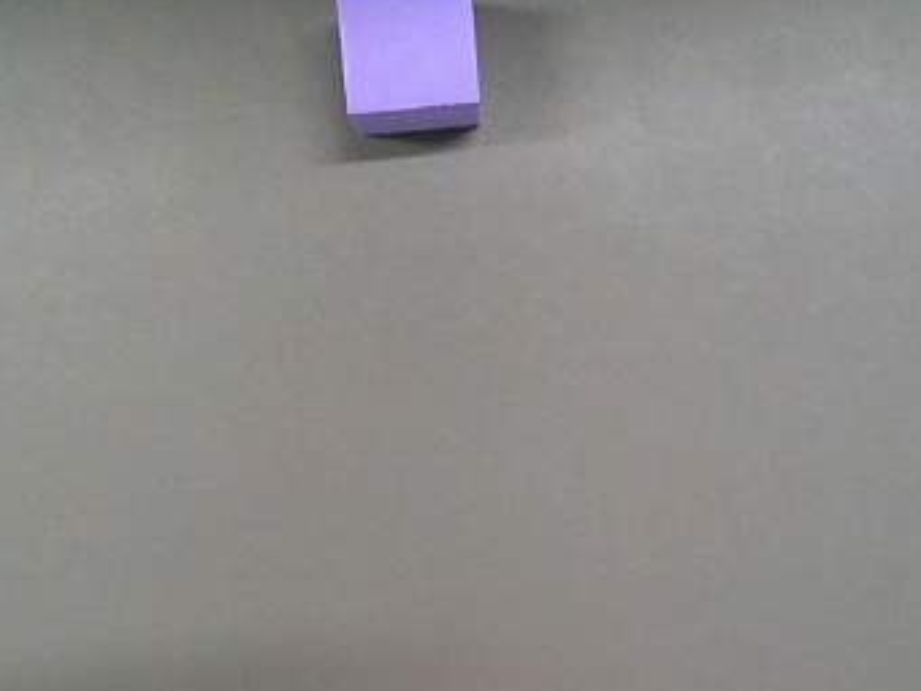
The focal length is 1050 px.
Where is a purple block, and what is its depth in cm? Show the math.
Position in the image: (410, 52)
Edge pixels: (341, 57), (476, 44)
Apparent span = √((476 − 341)² + (57 − 44)²) = 136 px
True span ≈ 6.1 cm
Depth = focal length × true span / apparent span = 1050 × 6.1 / 136 = 47.1 cm
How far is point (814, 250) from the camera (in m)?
0.538
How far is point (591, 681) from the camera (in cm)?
58.1
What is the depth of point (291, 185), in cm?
53.7
